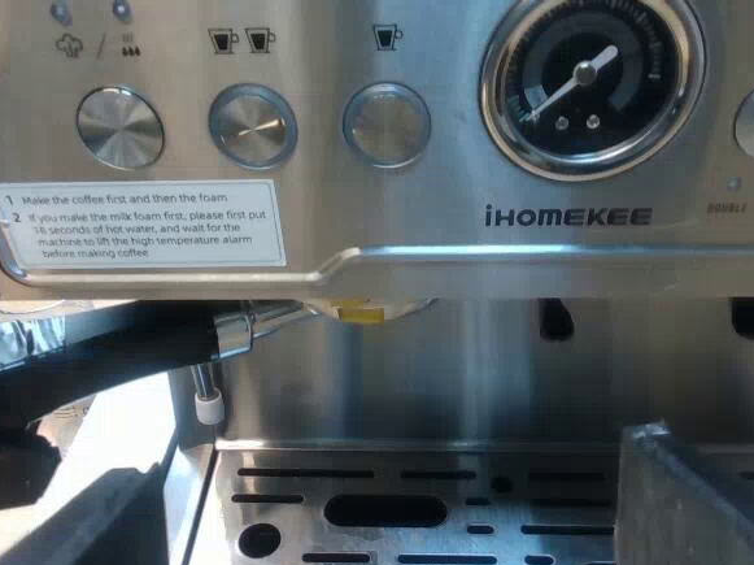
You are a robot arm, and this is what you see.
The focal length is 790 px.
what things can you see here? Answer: a coffee machine with round buttons, a dial gauge, a label with printed text, a black handle, a metal tray with slots, and gripper fingers at the bottom edges.
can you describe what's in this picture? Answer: it's a close-up of the front of a stainless steel ihomekee espresso machine, with its controls up top, a black-handled portafilter on the left and a drip tray below.
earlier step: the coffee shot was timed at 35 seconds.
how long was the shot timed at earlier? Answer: 35 seconds
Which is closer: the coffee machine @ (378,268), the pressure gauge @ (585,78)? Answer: The pressure gauge.
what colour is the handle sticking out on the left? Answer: black
